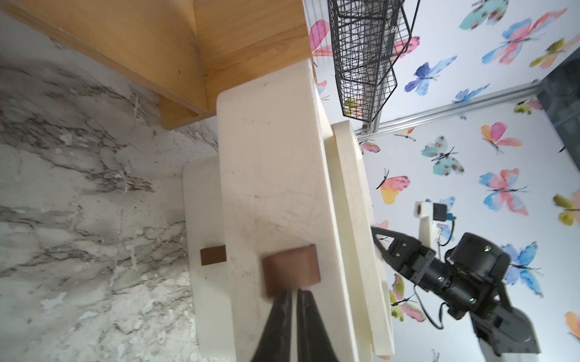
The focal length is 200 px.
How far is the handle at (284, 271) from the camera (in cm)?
9.8
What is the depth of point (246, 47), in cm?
25.6
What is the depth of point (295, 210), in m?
0.116
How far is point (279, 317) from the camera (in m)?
0.075
